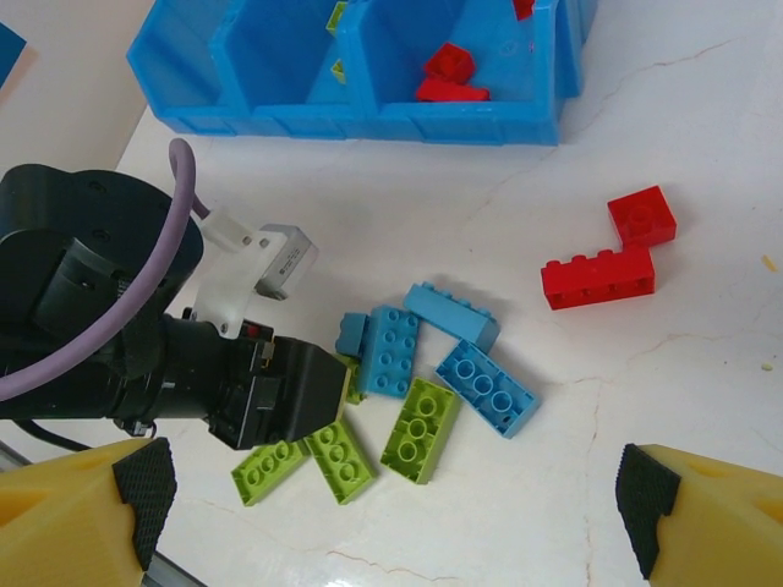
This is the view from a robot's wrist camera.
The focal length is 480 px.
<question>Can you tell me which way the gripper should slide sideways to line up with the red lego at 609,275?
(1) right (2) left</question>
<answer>(1)</answer>
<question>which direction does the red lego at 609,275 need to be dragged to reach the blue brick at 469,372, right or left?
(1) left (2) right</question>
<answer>(1)</answer>
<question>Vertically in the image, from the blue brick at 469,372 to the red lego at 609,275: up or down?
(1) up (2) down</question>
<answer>(1)</answer>
